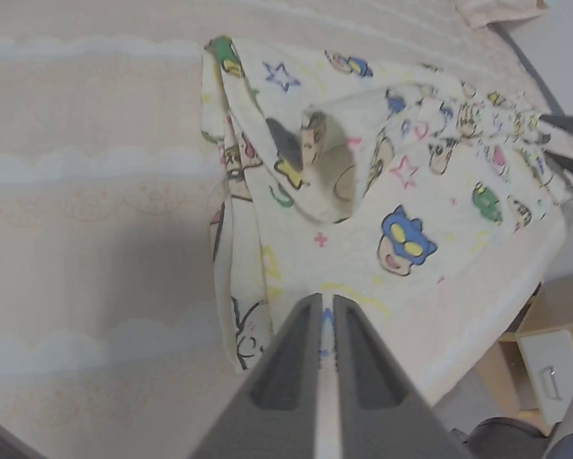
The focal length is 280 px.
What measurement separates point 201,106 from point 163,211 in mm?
64

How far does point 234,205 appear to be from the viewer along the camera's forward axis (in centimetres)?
12.1

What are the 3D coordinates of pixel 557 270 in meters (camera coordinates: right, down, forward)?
(1.025, 0.232, 0.814)

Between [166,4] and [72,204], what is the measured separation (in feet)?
0.502

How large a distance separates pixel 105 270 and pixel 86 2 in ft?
0.562

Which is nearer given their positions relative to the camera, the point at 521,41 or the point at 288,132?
the point at 288,132

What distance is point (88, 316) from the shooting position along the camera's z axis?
0.103 meters

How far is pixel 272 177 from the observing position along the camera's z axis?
0.433ft

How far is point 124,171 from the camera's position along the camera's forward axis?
0.402ft

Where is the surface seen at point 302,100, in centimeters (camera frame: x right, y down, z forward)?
(0.9, -7.8, 15.9)

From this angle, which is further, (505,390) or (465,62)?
(505,390)

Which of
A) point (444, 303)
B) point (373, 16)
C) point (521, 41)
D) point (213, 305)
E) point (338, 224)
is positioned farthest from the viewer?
point (521, 41)

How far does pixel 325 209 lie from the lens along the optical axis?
0.453 feet

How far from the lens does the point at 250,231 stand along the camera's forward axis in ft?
0.394

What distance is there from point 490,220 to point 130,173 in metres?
0.267

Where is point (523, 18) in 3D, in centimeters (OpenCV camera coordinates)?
(76.0, -63.6, 52.9)

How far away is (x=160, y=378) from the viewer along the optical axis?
0.352ft

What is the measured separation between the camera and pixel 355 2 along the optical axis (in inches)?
10.37

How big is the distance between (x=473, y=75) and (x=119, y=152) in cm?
49.6

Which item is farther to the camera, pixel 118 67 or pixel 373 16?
pixel 373 16

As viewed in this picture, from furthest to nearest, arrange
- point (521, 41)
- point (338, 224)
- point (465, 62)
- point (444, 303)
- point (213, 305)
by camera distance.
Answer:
1. point (521, 41)
2. point (465, 62)
3. point (444, 303)
4. point (338, 224)
5. point (213, 305)

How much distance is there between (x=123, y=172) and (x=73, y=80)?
0.063 metres

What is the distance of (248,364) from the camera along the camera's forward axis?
11.6 centimetres
